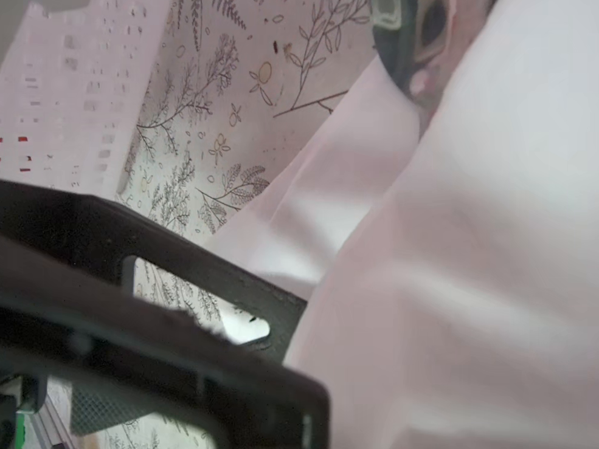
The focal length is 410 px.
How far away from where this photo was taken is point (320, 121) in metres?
0.145

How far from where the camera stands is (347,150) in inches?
5.20

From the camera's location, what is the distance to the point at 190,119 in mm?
222

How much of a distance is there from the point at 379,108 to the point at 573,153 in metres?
0.062

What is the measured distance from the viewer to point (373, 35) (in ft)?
0.412

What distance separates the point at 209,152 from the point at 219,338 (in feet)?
0.529

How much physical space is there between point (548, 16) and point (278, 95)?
4.14 inches

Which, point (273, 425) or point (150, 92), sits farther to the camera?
point (150, 92)

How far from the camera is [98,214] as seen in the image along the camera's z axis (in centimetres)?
12.5

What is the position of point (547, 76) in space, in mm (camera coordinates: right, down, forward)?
(45, -25, 72)

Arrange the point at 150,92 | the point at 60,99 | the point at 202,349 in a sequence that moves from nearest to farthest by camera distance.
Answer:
the point at 202,349 → the point at 60,99 → the point at 150,92

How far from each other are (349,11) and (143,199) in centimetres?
18.7

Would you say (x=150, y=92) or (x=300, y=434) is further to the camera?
(x=150, y=92)

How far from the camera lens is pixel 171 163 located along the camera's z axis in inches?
9.38

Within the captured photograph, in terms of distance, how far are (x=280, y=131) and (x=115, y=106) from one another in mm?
133

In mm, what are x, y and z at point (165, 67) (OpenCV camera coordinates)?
(-75, -83, 247)

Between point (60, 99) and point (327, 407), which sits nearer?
point (327, 407)

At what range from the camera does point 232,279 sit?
119 mm

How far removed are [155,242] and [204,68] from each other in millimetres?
117

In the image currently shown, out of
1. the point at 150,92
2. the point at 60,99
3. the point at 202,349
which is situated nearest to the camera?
the point at 202,349

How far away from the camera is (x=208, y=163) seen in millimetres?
205

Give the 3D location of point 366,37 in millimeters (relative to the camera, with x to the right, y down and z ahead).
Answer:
(21, -54, 129)

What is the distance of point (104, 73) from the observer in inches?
9.08
